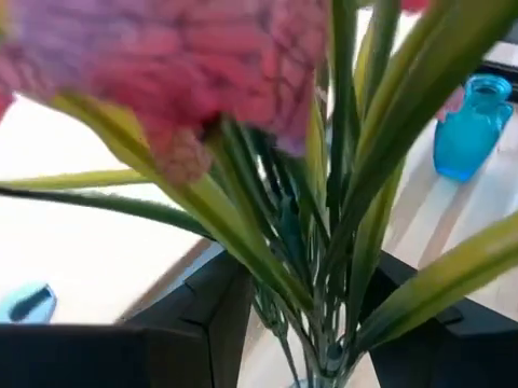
To approach the blue vase, should a gripper at the image's centre head right or left in the picture? Answer: right
If a printed copy of the photo were rotated by 180 degrees twice, where would the long leaf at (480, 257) be, right or left? Answer: right
Dragging both straight at the camera, does the long leaf reach it before the blue vase? Answer: yes
Going to the blue vase and then back again, does the gripper move rightward first, in the camera's view? Answer: yes
Relative to the long leaf, is the camera's pointing error a rightward one? Answer: no
Cropping in from just one edge, from which edge, bottom or top, would the long leaf survive longer than the blue vase? Answer: top
